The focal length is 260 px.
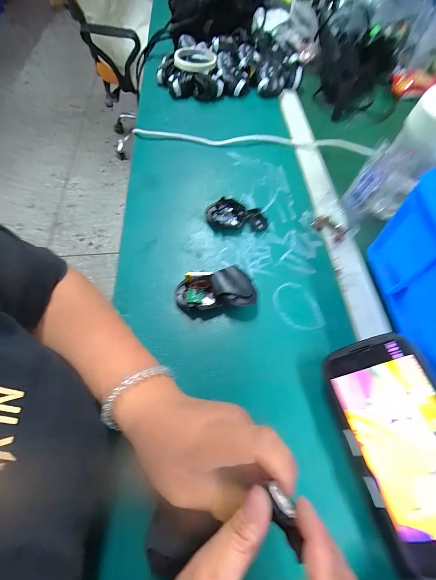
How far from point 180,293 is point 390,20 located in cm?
84.7

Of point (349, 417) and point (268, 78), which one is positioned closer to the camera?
point (349, 417)

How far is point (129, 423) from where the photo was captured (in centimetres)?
20.3

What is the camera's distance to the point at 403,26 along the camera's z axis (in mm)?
623

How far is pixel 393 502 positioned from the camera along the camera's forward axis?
211mm

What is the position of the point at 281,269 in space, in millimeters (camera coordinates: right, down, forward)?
(87, -29, 355)

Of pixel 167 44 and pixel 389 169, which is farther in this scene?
pixel 167 44

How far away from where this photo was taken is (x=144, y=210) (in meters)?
0.422

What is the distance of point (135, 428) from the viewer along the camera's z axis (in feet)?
0.651

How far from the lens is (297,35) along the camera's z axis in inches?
26.79

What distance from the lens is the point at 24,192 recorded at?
151.2 cm

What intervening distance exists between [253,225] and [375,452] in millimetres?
303

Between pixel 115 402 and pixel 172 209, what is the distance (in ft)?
0.983

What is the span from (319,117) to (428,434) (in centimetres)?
60.2

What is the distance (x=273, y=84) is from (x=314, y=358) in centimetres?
60.5

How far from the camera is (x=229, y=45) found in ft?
1.990

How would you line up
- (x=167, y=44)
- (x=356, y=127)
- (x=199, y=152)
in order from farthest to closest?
(x=167, y=44)
(x=356, y=127)
(x=199, y=152)

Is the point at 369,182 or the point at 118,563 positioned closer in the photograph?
the point at 118,563

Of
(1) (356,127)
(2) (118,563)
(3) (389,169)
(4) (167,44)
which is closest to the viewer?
(2) (118,563)

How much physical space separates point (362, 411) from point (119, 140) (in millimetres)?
1857

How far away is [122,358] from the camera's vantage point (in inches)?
9.73

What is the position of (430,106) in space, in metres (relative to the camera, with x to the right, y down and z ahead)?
(0.245, -0.212, 0.298)

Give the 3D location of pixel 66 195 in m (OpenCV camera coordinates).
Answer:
(-0.862, -0.537, 1.470)
